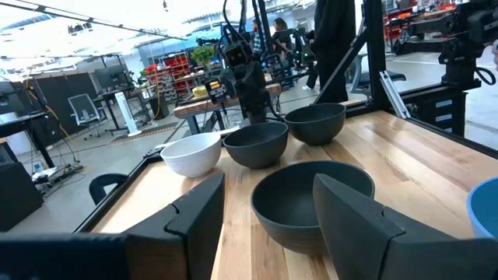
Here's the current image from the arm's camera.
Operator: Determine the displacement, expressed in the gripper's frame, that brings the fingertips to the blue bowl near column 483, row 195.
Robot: 8.8 in right, 3.2 in down, 4.8 in forward
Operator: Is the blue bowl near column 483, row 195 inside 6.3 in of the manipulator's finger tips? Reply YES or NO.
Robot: NO
